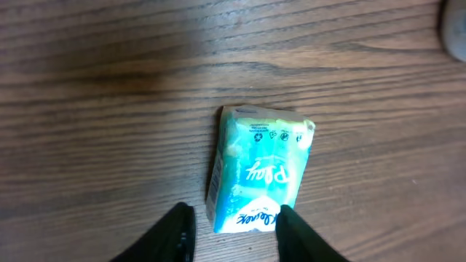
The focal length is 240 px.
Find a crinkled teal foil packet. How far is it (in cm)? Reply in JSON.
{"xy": [266, 135], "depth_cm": 12.5}
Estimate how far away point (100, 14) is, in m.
0.114
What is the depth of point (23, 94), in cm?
11.9
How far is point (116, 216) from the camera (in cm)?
15.4
